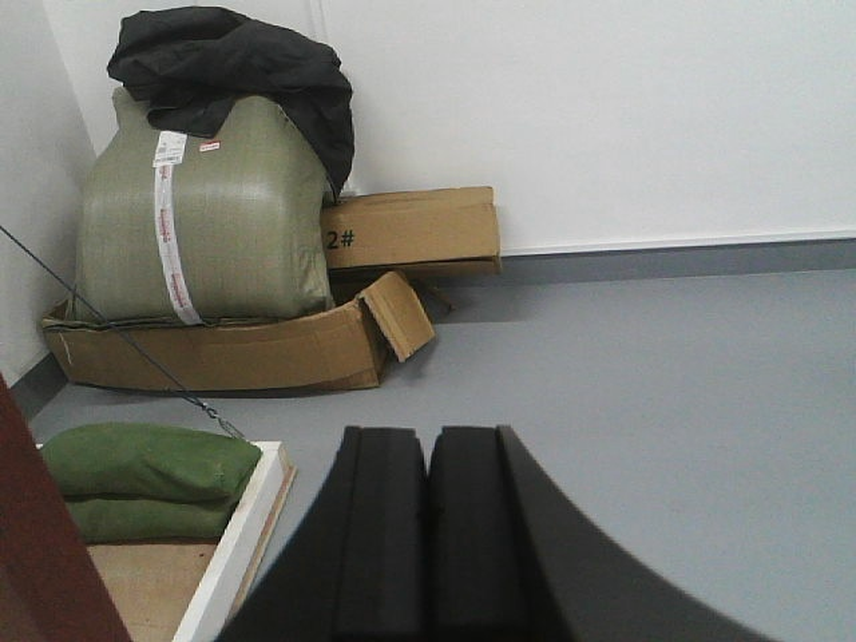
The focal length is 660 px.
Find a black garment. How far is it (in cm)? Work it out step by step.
Location: (189, 59)
Endpoints: (119, 40), (352, 126)
Size in pixels = √((352 - 119)² + (126 - 40)²) = 248 px
True size ≈ 61.6 cm
Distance = focal length × true size / size in pixels = 660 × 61.6 / 248 = 163.9 cm
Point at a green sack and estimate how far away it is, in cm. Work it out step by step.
Location: (141, 460)
Endpoints: (149, 496), (152, 424)
Size in pixels = √((152 - 149)² + (496 - 424)²) = 72 px
True size ≈ 14.6 cm
Distance = focal length × true size / size in pixels = 660 × 14.6 / 72 = 133.8 cm
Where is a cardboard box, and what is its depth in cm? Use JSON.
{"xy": [438, 233], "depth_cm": 179.0}
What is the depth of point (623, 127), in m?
1.88
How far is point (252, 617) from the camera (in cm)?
8.3
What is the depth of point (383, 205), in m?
1.88
